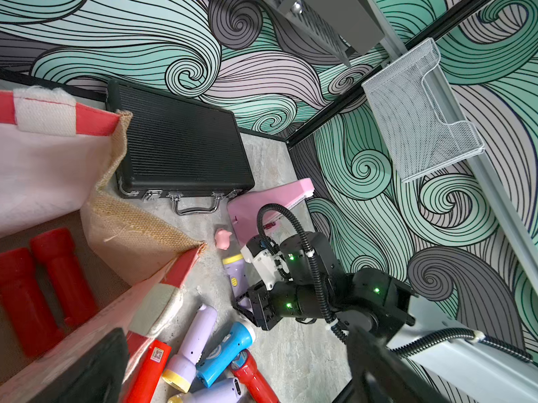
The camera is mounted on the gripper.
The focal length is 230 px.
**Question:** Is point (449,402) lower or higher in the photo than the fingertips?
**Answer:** lower

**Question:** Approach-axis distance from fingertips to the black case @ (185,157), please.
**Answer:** 387 millimetres

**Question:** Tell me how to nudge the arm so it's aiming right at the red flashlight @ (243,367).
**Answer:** right: 14 millimetres and down: 350 millimetres

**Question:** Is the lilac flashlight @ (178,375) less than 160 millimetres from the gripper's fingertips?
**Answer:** nope

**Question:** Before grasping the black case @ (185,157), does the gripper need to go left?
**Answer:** yep

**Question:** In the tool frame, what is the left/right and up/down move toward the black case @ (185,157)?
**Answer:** left: 102 millimetres and down: 37 millimetres

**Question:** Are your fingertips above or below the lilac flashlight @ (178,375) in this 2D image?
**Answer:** above

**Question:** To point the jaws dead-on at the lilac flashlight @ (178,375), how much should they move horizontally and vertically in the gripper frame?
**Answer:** left: 89 millimetres and down: 290 millimetres

